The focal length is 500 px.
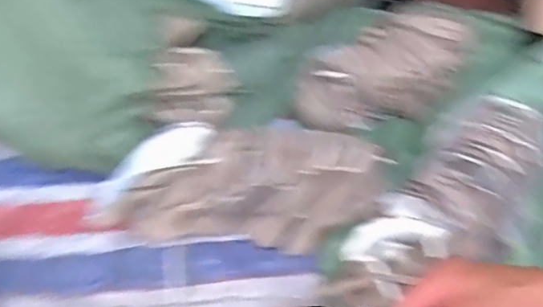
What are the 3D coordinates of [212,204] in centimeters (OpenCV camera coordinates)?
(-10.1, 8.8, 86.2)

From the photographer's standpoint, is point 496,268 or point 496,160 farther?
point 496,160

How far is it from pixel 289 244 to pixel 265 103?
33.1 centimetres

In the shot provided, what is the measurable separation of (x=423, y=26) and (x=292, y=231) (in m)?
0.458

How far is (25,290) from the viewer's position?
0.883 metres

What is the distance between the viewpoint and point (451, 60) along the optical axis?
0.944 m

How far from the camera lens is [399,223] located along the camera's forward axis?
57.3cm

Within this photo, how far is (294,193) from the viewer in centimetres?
83.6

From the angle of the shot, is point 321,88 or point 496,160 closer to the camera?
point 496,160

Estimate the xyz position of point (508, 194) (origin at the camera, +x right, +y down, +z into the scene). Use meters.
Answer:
(0.369, 0.065, 0.792)

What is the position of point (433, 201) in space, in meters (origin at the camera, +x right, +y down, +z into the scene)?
(0.252, 0.075, 0.789)

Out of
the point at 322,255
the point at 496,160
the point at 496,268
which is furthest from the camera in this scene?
the point at 322,255

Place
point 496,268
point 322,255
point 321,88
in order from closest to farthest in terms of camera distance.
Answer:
point 496,268
point 322,255
point 321,88

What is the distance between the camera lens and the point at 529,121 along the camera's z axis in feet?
2.947

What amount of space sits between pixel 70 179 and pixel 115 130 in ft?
0.618

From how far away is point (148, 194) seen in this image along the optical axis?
83.7 cm

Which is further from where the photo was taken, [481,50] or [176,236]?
[481,50]

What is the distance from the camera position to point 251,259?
0.917 meters

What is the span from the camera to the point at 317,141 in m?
0.893

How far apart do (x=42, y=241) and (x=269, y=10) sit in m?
0.661

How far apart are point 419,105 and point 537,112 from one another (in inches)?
8.02

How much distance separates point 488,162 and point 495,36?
0.448m

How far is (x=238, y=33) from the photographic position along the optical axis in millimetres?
1038
